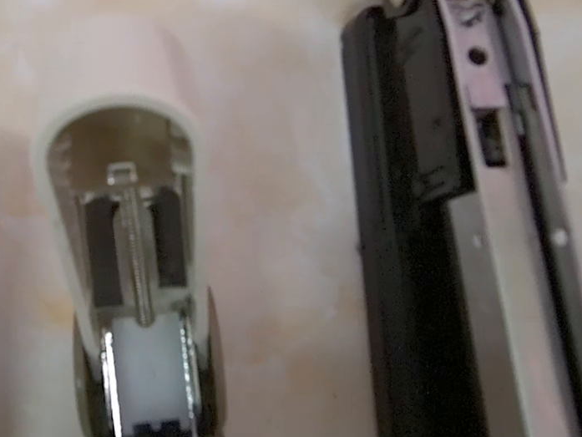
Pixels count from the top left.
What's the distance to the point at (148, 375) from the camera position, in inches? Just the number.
4.0
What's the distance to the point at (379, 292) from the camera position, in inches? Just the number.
5.2
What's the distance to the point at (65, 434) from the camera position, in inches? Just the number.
4.6
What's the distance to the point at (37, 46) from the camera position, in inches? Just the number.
5.0
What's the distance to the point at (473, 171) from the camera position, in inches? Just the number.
4.5
